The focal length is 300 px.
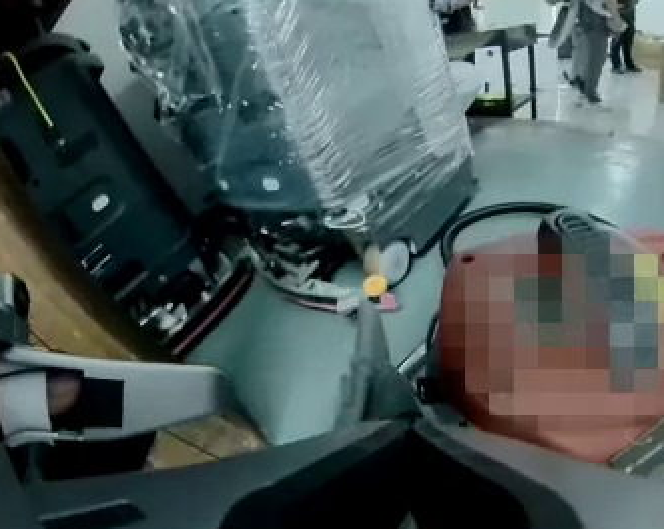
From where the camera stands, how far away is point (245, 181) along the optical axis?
78.5cm

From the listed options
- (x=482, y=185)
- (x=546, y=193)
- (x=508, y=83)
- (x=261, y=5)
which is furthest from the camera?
(x=508, y=83)

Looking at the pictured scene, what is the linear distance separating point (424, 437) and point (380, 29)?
30.30 inches

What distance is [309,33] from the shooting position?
513 millimetres

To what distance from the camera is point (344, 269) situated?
0.996m

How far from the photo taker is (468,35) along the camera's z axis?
1.543 metres

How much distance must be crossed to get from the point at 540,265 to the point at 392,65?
0.654 metres

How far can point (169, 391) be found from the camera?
0.413 ft

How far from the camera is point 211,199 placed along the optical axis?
5.201 ft

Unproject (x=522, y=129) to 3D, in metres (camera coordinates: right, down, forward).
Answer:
(1.030, -0.785, 1.396)

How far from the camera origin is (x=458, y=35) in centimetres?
165.9

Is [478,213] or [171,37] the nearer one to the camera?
[171,37]

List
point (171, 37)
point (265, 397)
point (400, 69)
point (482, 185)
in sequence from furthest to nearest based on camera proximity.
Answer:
point (482, 185) → point (265, 397) → point (400, 69) → point (171, 37)

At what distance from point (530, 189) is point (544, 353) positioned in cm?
107.6

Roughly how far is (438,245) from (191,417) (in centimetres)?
88.9

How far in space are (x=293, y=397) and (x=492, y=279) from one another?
2.129 feet

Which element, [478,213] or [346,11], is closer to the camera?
[346,11]

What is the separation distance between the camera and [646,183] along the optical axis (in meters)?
0.719

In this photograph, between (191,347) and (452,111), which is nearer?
(452,111)

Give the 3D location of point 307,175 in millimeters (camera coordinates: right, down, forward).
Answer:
(-55, -191, 654)

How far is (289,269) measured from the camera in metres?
0.947

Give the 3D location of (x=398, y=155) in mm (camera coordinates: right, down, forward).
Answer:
(156, -275, 721)

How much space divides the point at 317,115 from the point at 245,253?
0.718m
